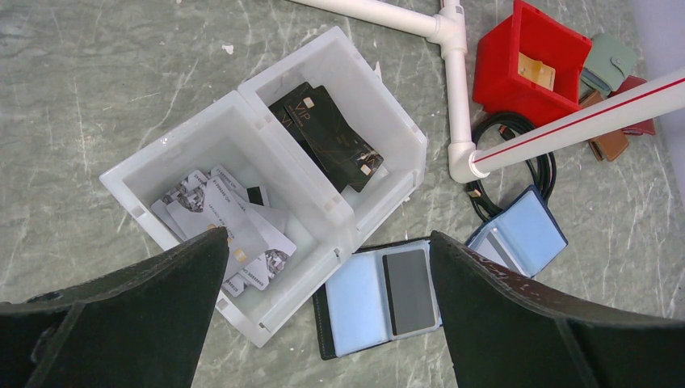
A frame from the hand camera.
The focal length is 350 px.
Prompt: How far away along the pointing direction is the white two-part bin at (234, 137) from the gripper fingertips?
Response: 17 cm.

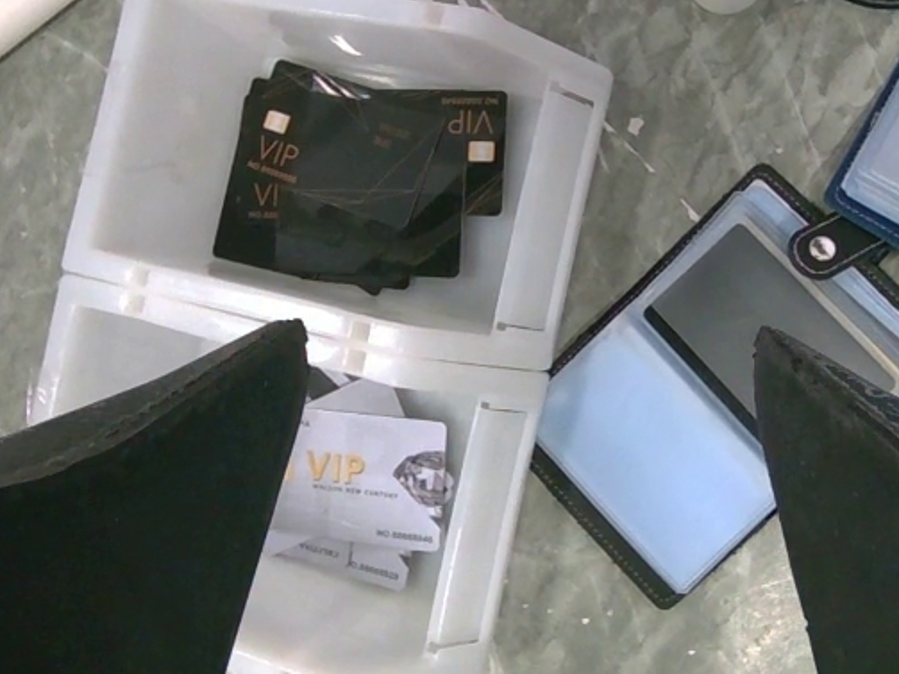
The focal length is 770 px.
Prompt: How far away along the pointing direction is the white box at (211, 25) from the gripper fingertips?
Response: 18 cm.

